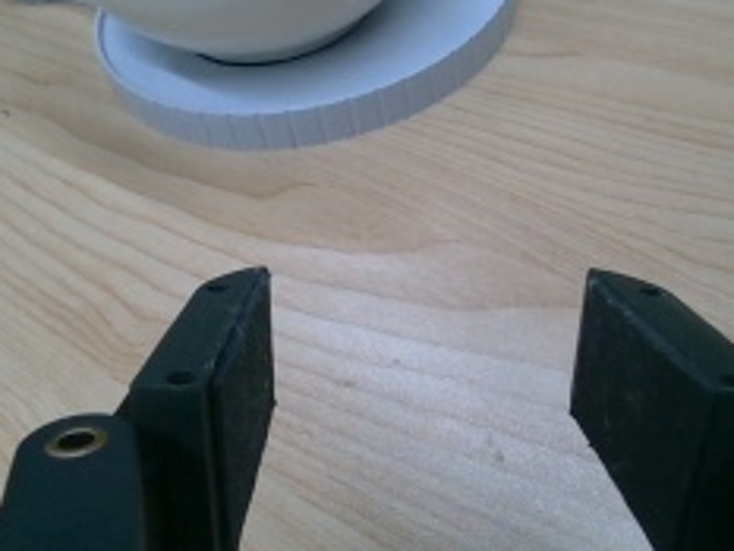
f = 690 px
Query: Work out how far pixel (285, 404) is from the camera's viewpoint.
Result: 17.5 cm.
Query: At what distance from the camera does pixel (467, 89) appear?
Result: 24.2 cm.
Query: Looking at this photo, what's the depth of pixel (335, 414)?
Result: 17.1 cm.
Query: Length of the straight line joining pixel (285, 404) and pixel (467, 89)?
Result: 13.1 cm.
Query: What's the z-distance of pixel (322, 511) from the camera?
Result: 15.6 cm.
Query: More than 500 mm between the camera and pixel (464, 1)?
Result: No.
